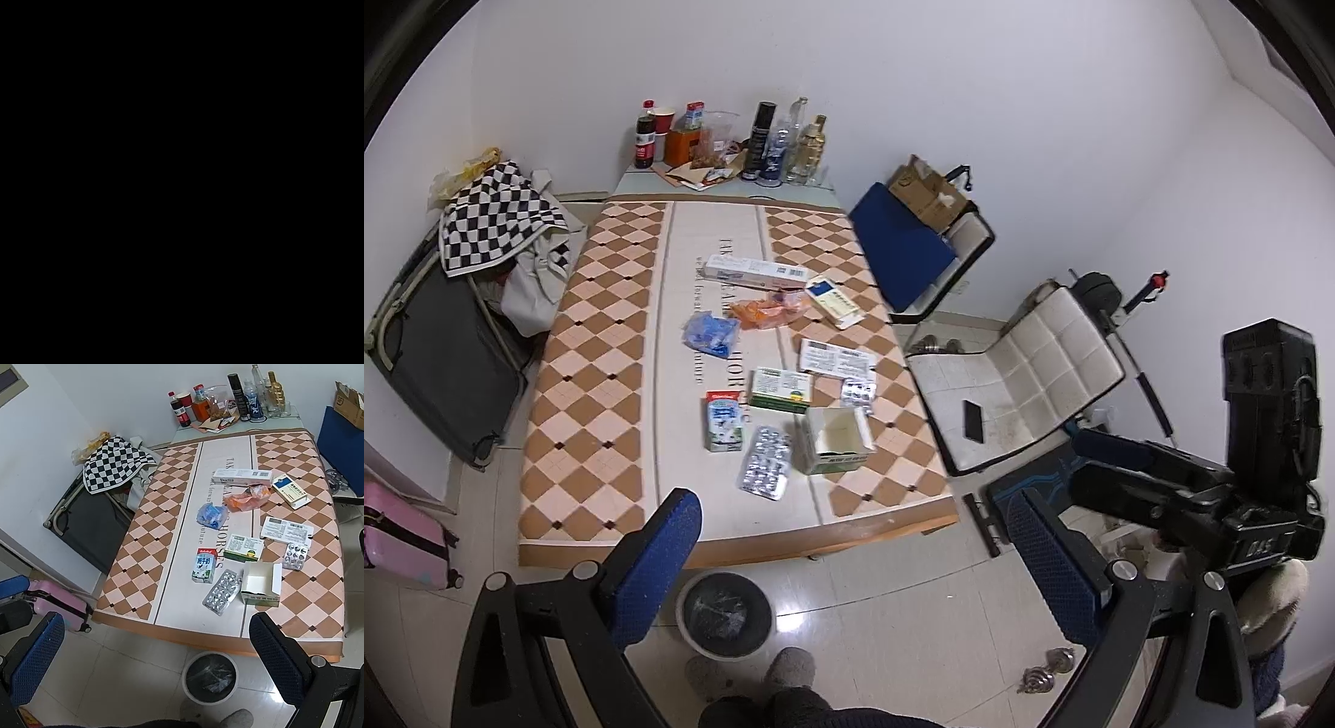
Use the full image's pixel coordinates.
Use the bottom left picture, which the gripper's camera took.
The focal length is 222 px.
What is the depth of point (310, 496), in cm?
52.7
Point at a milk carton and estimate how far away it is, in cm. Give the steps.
Location: (204, 566)
Opposite edges: (201, 582), (208, 548)
Apparent size = √((208 - 201)² + (582 - 548)²) = 35 px
Actual size ≈ 8.9 cm
Distance = focal length · actual size / apparent size = 222 · 8.9 / 35 = 56.5 cm
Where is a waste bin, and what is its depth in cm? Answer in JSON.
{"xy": [211, 676], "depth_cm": 93.7}
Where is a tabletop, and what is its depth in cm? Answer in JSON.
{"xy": [144, 536], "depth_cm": 73.2}
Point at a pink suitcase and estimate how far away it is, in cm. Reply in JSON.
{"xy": [59, 599], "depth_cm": 128.4}
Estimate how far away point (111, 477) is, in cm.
132.3
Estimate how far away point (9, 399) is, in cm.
82.6
